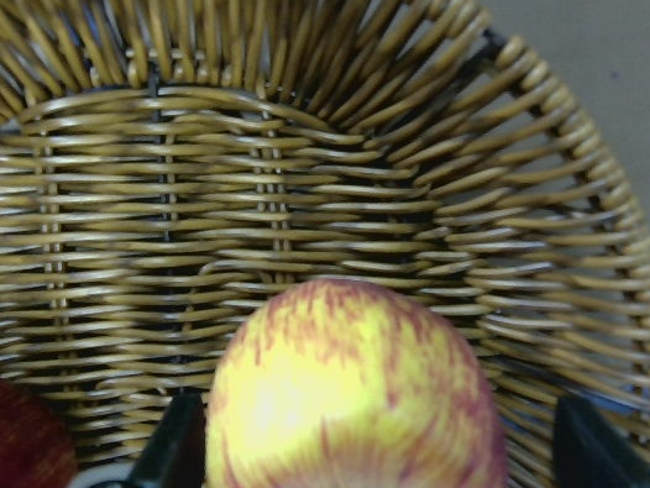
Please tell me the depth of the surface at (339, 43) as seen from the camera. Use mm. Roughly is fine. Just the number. 131
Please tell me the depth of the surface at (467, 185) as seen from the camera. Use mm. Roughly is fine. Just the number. 148
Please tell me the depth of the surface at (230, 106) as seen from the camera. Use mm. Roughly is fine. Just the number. 153
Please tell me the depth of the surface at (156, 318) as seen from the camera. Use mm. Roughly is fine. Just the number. 163
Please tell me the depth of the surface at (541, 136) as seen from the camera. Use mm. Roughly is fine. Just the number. 129
